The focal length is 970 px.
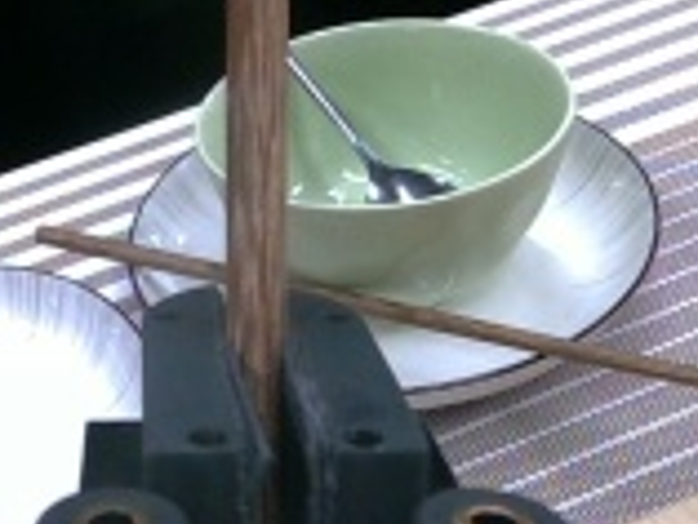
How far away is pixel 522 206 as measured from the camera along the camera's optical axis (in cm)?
30.7

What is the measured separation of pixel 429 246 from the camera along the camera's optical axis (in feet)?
0.96

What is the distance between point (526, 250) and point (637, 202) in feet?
0.14

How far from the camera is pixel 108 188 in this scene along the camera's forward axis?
0.44 metres

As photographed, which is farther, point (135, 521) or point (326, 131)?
point (326, 131)

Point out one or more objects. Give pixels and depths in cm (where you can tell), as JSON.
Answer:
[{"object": "brown wooden chopstick", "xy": [255, 42]}, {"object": "metal spoon", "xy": [304, 86]}, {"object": "green bowl", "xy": [420, 113], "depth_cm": 37.5}]

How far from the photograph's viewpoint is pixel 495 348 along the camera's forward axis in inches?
12.83

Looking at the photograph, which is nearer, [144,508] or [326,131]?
[144,508]

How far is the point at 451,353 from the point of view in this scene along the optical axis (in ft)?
1.07

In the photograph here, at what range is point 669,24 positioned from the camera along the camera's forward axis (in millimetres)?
508

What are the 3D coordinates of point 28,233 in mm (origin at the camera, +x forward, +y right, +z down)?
(418, -144, -13)

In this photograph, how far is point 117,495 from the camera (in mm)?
74

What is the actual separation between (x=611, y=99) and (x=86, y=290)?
25.7 cm

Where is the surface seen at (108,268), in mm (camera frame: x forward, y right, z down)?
(394, -100, 3)

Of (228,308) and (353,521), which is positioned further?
(228,308)

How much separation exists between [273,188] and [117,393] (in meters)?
0.22

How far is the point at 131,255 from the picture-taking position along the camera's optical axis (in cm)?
33.2

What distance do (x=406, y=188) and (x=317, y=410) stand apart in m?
0.27
